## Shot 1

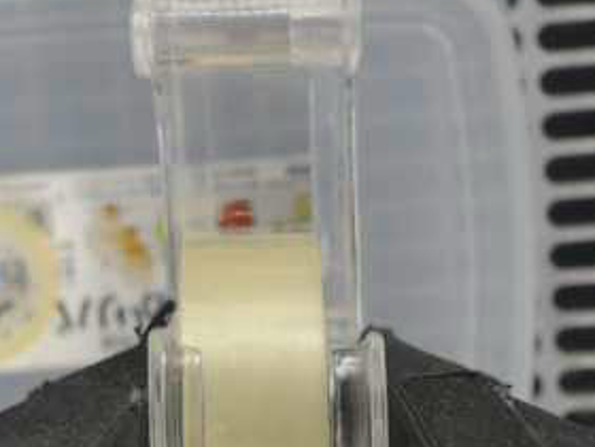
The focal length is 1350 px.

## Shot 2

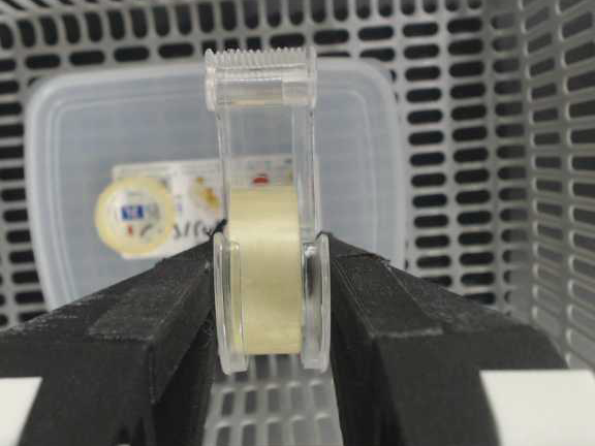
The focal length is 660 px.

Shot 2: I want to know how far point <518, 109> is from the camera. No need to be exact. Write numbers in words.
Four hundred forty millimetres
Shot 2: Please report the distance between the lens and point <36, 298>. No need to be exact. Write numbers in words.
Four hundred fifty-six millimetres
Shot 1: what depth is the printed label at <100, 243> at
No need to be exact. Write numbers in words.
Three hundred sixty-nine millimetres
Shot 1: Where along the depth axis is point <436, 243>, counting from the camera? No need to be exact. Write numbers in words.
Three hundred seventy-four millimetres
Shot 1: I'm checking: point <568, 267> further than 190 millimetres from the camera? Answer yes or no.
Yes
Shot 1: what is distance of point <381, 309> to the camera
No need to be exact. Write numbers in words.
Three hundred seventy-seven millimetres
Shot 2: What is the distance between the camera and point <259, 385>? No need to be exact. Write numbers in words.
Four hundred fourteen millimetres
